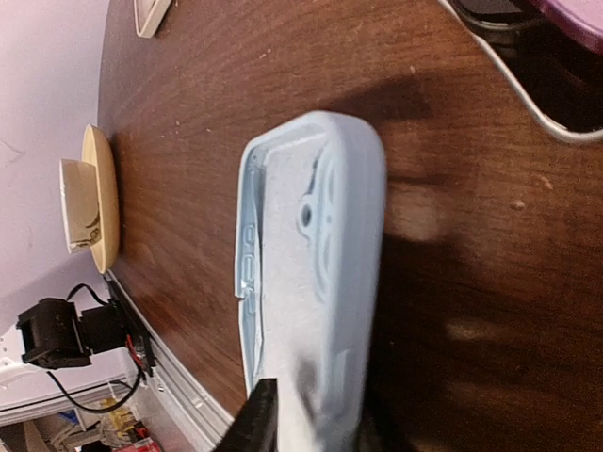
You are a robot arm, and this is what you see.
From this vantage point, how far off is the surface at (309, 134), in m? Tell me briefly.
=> The camera sees the surface at (309, 134) at a depth of 0.08 m.
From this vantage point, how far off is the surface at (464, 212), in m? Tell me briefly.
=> The camera sees the surface at (464, 212) at a depth of 0.07 m.
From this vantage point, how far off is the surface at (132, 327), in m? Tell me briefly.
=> The camera sees the surface at (132, 327) at a depth of 0.34 m.
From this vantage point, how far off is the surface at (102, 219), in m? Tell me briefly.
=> The camera sees the surface at (102, 219) at a depth of 0.30 m.
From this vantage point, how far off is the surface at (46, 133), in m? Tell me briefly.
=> The camera sees the surface at (46, 133) at a depth of 0.42 m.
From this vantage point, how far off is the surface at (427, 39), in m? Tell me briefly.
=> The camera sees the surface at (427, 39) at a depth of 0.07 m.
